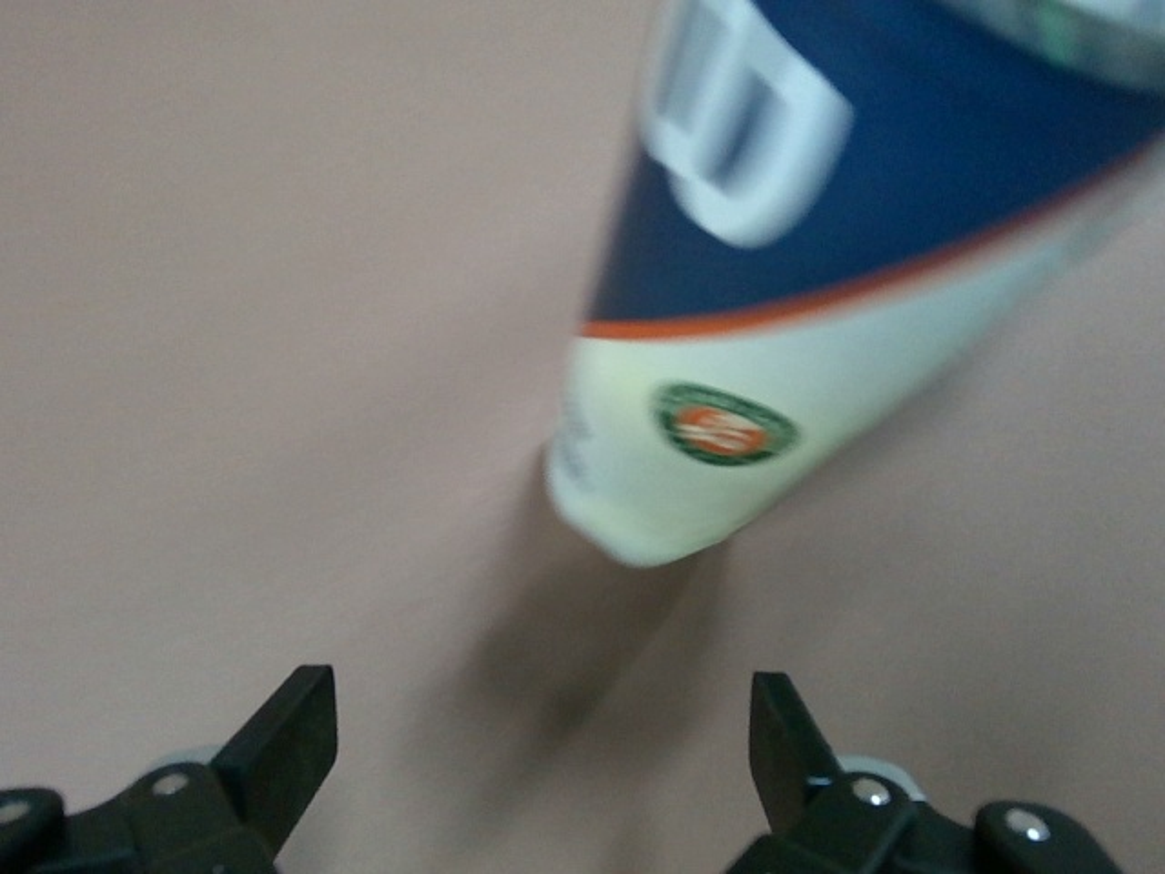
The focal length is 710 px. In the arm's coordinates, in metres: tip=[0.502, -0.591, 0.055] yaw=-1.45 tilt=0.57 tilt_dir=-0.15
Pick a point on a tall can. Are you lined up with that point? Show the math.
Tall can: at (860, 173)
Where the gripper would land: (524, 732)
Error right in the image ≈ 0.030 m
Error up in the image ≈ 0.055 m
Image right, in the arm's axes = (cos(yaw), sin(yaw)) = (cos(-1.45), sin(-1.45)) = (0.121, -0.993)
Image up, in the arm's axes = (-sin(yaw), cos(yaw)) = (0.993, 0.121)
Move = error right × image right + error up × image up = 0.030 × (0.121, -0.993) + 0.055 × (0.993, 0.121) = (0.058, -0.023) m
Goal = tip + move = (0.502, -0.591) + (0.058, -0.023) = (0.560, -0.614) m
Length of the move = √(0.058² + (-0.023)²) = 0.062 m
Lined up (within 0.02 m)? 0.062 ≥ 0.02, so no
